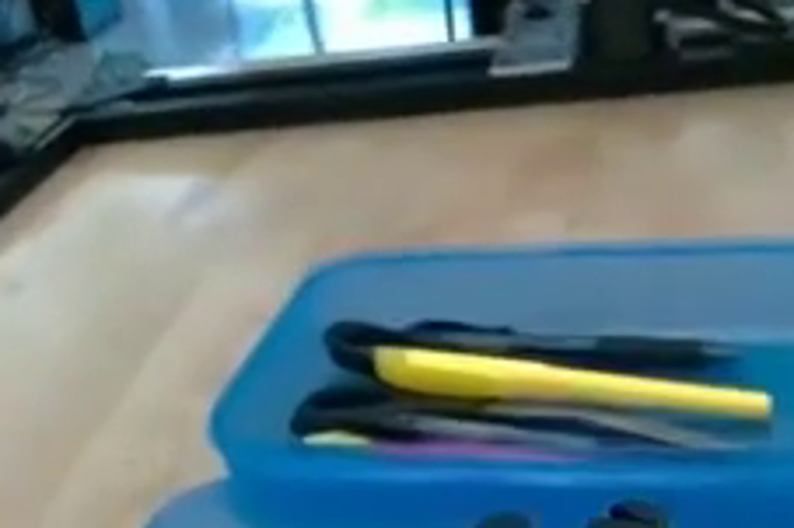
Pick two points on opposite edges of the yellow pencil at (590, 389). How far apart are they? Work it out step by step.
Actual span ≈ 13.3 cm
Endpoints: (377, 368), (770, 407)
Apparent span = sqrt((770 - 377)^2 + (407 - 368)^2) = 395 px
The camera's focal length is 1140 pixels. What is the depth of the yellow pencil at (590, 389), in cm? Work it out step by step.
Distance = focal length * actual span / apparent span = 1140 * 13.3 / 395 = 38.4 cm
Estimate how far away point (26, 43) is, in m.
4.558
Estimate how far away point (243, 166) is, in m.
0.692
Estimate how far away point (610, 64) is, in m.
0.703
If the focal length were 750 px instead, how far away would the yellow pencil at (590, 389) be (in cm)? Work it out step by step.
Distance = focal length * actual span / apparent span = 750 * 13.3 / 395 = 25.3 cm
